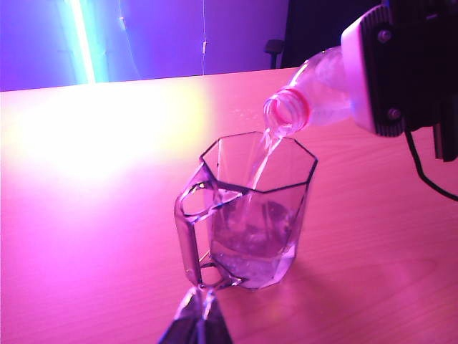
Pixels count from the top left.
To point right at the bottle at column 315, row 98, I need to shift 6.6cm to the right and 1.3cm up.
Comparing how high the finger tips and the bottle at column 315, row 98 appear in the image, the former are lower.
